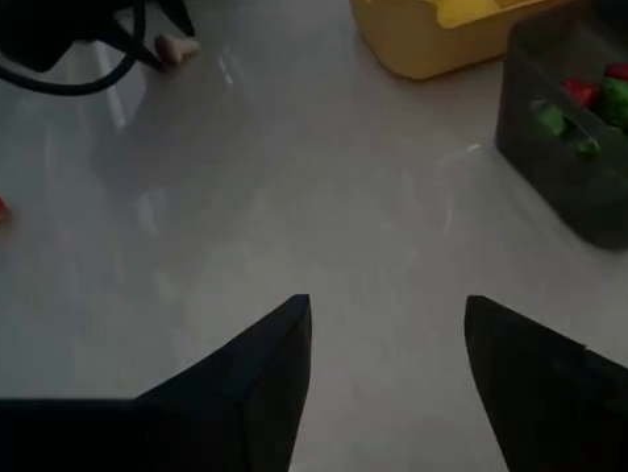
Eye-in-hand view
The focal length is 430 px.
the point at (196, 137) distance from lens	0.336 metres
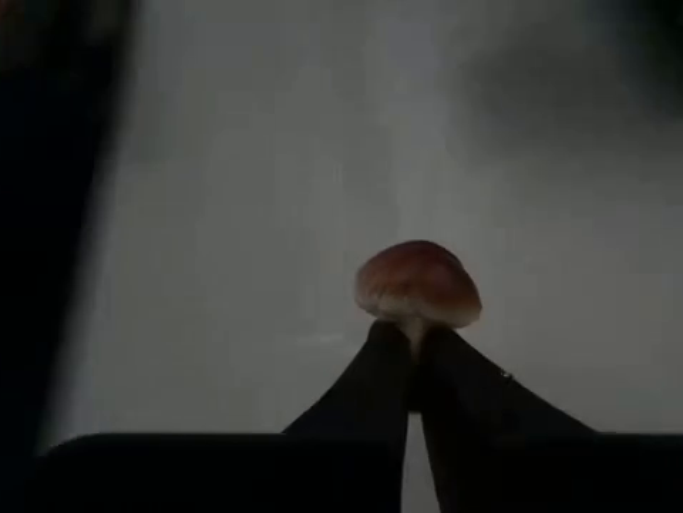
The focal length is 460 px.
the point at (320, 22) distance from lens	0.215 metres
